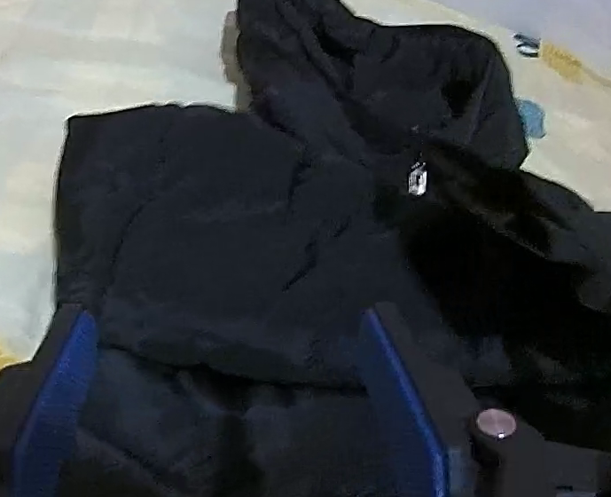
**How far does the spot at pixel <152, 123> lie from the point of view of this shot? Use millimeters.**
293 mm.

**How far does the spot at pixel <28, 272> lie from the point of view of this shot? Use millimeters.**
268 mm, roughly.

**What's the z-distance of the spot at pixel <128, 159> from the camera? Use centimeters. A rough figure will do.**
It's 28 cm away.

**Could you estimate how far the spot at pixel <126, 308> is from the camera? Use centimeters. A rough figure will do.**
That's 23 cm.

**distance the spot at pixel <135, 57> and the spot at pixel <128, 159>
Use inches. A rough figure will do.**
Straight line: 9 in.

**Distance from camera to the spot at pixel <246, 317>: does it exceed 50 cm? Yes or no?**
No.

